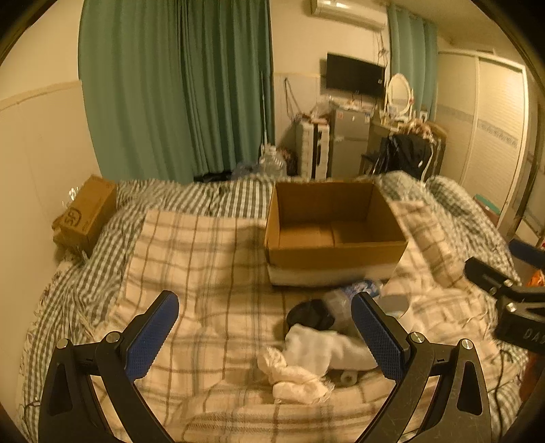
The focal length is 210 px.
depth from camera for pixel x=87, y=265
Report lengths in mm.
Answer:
roughly 337mm
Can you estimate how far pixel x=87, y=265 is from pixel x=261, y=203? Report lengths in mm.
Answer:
roughly 455mm
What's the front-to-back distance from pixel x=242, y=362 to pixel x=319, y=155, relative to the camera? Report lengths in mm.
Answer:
roughly 1604mm
